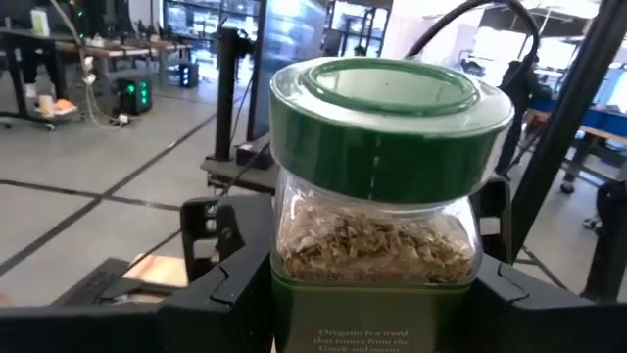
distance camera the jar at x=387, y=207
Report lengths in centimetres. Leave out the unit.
6
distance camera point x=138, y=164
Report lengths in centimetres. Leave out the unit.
303
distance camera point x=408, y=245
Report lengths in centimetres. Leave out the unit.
6
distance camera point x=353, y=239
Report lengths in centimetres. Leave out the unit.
6
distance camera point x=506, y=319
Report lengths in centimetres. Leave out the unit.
6
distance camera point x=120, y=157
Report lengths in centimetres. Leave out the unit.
309
